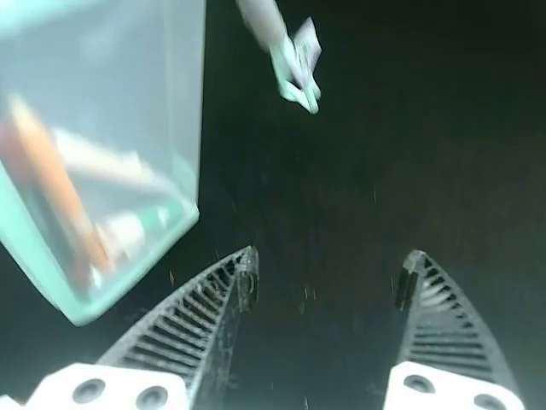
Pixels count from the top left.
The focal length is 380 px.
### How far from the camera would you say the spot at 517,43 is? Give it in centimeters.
Roughly 37.6 cm from the viewpoint.

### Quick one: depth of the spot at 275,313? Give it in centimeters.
The spot at 275,313 sits about 32.2 cm away.

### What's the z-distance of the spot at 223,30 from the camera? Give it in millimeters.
It's 384 mm away.

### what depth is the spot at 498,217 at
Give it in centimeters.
Close to 33.8 cm.

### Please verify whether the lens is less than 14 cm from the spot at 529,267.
No

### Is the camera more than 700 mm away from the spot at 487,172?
No

